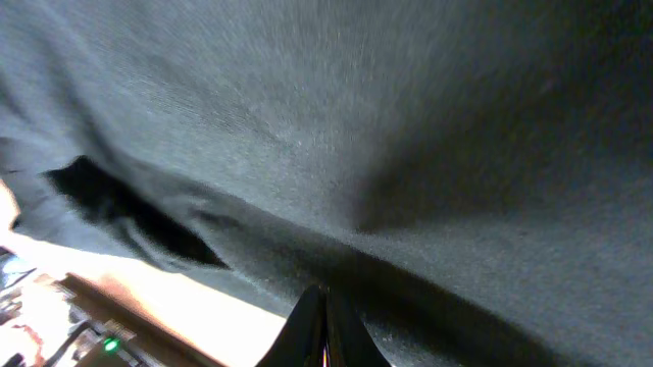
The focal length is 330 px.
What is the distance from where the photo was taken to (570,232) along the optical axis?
7.1cm

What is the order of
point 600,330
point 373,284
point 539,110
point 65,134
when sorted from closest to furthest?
point 539,110 → point 600,330 → point 373,284 → point 65,134

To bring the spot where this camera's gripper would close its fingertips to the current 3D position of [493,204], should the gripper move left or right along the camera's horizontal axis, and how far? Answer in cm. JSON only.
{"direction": "right", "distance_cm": 3.9}

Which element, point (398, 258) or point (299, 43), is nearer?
point (299, 43)

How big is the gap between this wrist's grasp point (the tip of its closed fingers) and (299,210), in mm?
29

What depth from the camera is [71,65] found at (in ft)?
0.357

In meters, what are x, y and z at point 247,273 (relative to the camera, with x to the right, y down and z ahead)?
(-0.029, 0.035, 0.127)

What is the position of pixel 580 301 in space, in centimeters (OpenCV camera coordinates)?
(6.3, 2.9, 8.1)

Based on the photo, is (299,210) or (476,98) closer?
(476,98)

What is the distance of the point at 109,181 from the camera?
0.145 m

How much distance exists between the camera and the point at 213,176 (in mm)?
115

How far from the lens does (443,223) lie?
0.083m

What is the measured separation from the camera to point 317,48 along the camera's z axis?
2.74 inches

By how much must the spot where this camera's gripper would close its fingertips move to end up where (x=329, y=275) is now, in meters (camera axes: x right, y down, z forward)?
(0.002, -0.002, 0.021)

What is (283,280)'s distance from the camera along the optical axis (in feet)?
0.398

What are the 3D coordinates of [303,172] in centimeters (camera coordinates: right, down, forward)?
(-0.6, -0.3, 9.5)

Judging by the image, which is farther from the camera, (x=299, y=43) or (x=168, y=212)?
(x=168, y=212)

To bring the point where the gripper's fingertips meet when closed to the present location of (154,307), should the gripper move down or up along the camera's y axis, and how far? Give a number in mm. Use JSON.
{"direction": "down", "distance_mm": 82}

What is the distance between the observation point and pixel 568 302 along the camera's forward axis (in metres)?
0.082

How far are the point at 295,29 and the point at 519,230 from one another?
6.7cm

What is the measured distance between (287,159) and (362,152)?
0.023m

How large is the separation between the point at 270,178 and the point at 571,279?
0.083 meters

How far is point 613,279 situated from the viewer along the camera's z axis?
74mm

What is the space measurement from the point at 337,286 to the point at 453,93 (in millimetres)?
78

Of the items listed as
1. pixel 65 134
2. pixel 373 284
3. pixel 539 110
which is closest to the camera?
pixel 539 110
